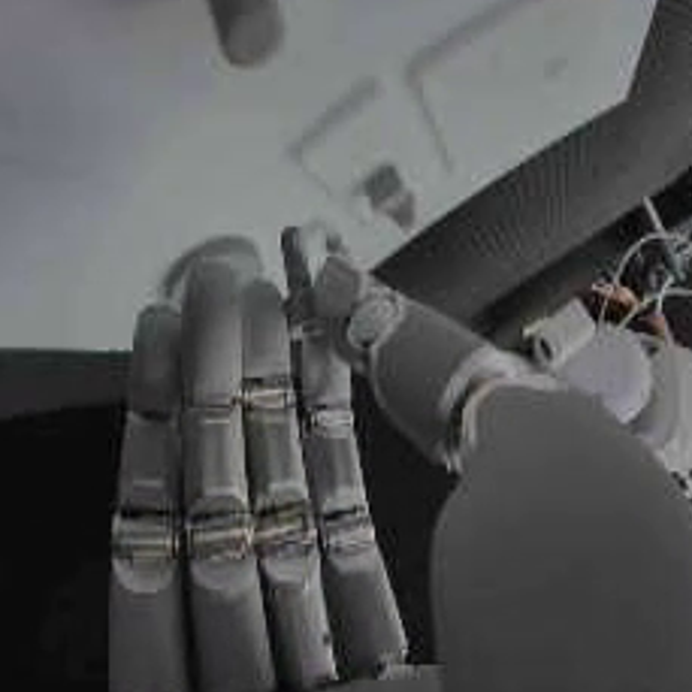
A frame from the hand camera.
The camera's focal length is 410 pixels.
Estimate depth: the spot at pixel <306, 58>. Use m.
0.159 metres
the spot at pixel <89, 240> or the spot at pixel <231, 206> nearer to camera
the spot at pixel <89, 240>
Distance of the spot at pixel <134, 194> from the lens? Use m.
0.172 metres
